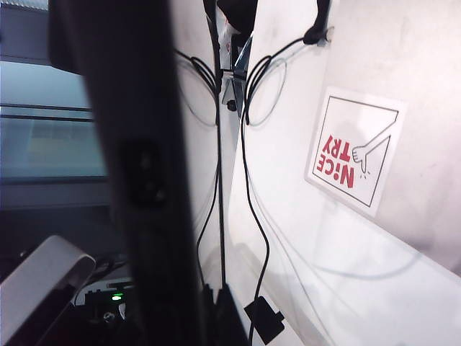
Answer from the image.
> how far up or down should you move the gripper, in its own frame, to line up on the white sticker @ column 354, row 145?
Down by 1.7 inches
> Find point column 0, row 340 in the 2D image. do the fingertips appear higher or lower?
Higher
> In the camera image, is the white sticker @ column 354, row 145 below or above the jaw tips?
Above
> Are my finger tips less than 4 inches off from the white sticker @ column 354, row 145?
No
